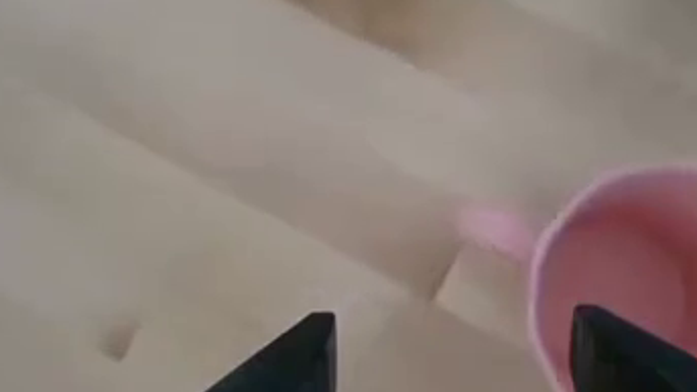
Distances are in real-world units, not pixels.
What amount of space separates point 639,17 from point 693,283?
11.8 centimetres

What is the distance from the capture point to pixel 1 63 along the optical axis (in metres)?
0.340

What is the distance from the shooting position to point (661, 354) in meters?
0.082

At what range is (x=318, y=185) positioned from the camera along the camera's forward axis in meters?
0.304

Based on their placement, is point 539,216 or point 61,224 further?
point 61,224

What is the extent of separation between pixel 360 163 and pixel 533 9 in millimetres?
104

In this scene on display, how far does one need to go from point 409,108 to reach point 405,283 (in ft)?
0.258

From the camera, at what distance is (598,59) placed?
287 mm

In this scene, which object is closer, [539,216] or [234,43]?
[539,216]

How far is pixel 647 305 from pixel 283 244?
0.161 metres

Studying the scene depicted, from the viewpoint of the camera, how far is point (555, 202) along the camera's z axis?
11.16 inches

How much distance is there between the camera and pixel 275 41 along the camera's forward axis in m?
0.315

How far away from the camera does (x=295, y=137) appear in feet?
1.011

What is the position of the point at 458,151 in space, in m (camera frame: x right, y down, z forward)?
(0.049, -0.020, 0.294)

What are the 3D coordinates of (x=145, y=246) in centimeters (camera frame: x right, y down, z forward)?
(-9.4, 2.4, 31.5)

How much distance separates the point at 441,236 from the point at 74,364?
0.182 metres

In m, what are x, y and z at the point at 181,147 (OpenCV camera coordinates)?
(-0.077, -0.023, 0.318)

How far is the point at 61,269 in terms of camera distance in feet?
1.053

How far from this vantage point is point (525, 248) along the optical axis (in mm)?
283

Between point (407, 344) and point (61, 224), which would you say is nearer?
point (407, 344)
